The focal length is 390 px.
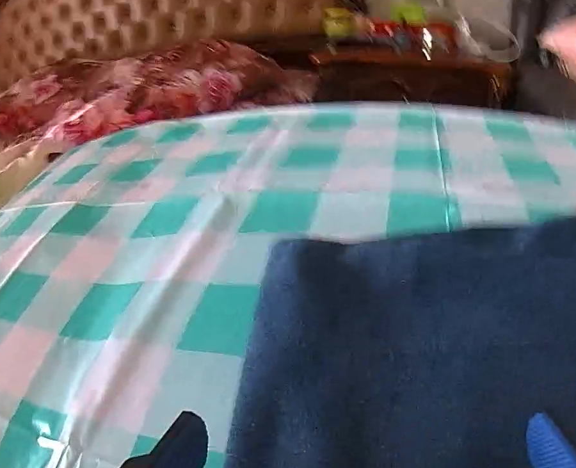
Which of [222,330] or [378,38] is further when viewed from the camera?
[378,38]

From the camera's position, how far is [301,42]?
135.0cm

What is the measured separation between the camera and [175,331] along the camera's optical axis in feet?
0.769

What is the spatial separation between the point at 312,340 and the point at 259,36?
1.447m

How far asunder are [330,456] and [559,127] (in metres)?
0.534

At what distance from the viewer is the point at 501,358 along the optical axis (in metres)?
0.163

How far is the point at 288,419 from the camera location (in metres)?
0.161

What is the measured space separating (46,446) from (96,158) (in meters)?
0.458

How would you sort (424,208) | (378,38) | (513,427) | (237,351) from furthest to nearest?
1. (378,38)
2. (424,208)
3. (237,351)
4. (513,427)

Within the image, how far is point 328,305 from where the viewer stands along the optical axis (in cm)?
20.8

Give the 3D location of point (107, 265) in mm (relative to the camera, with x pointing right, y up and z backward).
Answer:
(-156, -20, -312)

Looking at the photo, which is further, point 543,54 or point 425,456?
point 543,54

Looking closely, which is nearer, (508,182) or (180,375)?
(180,375)

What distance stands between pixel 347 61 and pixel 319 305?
0.987 meters

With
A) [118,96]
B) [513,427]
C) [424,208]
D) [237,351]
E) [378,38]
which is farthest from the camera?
[378,38]

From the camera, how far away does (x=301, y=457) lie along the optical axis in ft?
0.478

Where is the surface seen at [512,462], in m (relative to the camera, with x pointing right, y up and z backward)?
(0.090, -0.093, -0.122)

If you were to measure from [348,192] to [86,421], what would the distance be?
0.267 metres

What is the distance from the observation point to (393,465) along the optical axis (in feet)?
0.442

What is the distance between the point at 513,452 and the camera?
0.125m

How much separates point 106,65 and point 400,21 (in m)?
1.060

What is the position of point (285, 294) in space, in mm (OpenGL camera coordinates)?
(-1, -33, -215)

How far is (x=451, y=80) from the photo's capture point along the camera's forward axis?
39.14 inches
